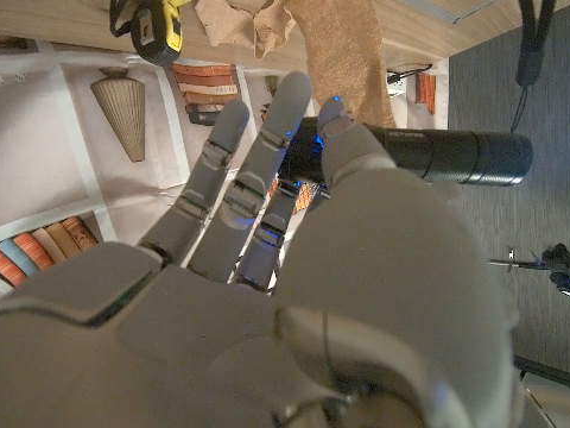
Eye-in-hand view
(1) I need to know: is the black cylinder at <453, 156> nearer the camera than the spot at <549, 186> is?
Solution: Yes.
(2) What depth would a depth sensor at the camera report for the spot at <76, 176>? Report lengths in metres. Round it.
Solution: It's 0.39 metres away.
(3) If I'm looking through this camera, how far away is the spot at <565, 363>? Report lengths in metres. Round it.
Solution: 1.58 metres from the camera.
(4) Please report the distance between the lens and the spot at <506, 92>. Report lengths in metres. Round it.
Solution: Looks like 1.60 metres.
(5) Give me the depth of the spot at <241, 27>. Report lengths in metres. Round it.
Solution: The camera is 0.40 metres from the spot at <241, 27>.
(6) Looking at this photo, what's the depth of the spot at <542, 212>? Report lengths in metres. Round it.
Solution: The spot at <542, 212> sits about 1.57 metres away.
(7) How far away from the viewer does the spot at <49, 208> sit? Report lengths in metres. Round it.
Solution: Maybe 0.37 metres.
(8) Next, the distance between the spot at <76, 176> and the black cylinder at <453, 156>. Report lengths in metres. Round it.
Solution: I'd say 0.48 metres.
